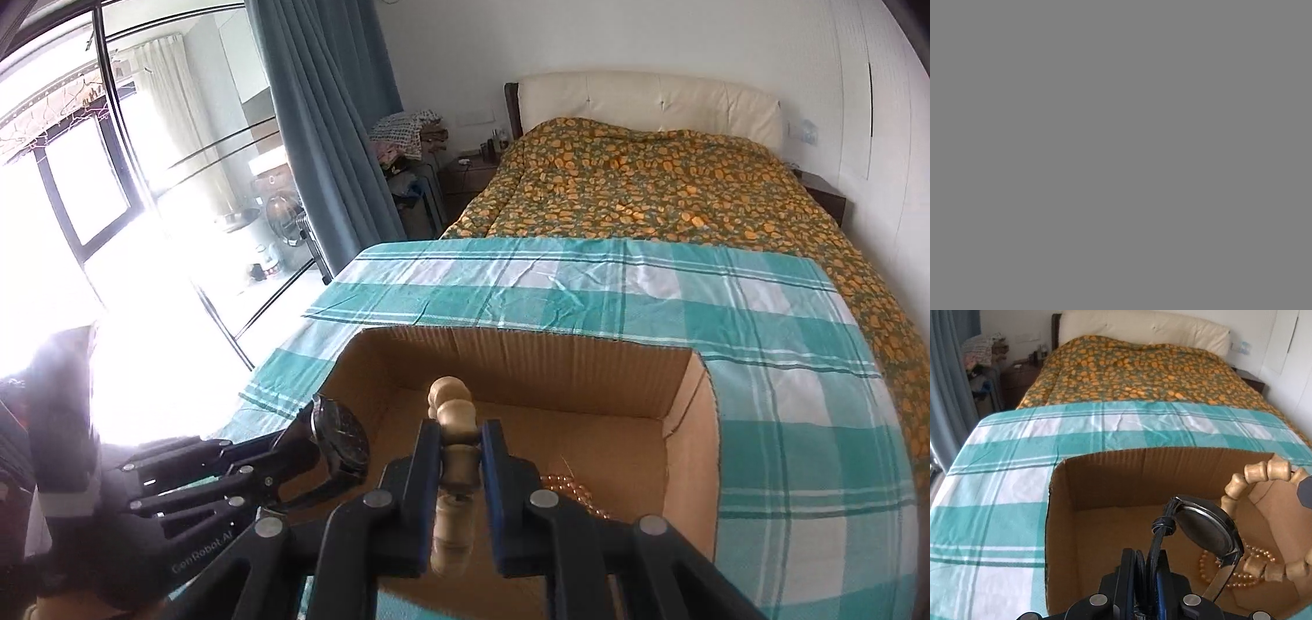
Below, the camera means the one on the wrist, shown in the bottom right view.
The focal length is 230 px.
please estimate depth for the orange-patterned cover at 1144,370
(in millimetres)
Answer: 1654 mm
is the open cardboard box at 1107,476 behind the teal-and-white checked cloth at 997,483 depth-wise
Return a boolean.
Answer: false
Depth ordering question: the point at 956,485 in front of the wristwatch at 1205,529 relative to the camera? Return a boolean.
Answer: false
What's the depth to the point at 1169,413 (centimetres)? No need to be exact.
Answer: 52 cm
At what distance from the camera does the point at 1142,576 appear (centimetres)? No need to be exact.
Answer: 10 cm
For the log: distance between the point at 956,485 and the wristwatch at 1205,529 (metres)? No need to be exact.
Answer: 0.40 m
